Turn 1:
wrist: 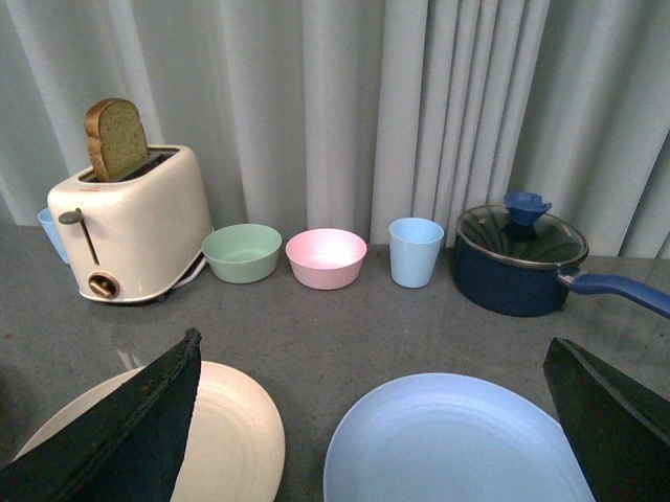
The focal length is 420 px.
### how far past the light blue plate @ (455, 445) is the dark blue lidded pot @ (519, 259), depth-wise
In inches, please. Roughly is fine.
Looks like 5 in.

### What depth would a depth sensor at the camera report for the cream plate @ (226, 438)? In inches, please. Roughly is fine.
It's roughly 15 in from the lens.

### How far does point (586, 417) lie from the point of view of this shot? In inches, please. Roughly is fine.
3 in, roughly.

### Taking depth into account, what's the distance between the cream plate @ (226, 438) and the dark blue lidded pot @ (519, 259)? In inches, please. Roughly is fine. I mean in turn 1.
The distance is about 15 in.

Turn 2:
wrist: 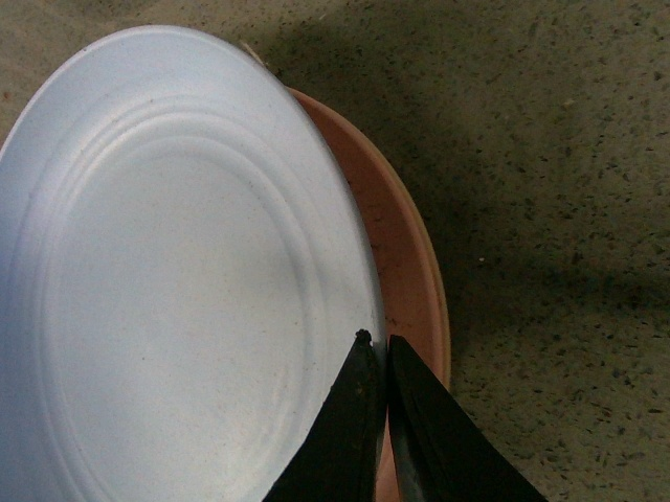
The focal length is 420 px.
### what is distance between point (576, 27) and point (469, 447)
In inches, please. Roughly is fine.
It's about 6 in.

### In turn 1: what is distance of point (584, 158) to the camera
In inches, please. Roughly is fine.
24 in or so.

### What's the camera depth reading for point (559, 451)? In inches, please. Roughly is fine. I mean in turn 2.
5 in from the camera.

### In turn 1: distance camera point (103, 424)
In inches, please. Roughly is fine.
3 in.

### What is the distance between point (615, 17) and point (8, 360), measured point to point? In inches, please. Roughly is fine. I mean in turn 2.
11 in

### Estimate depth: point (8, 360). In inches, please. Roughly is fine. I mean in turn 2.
7 in.

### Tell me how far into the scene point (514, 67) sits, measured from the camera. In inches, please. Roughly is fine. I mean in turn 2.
Close to 6 in.

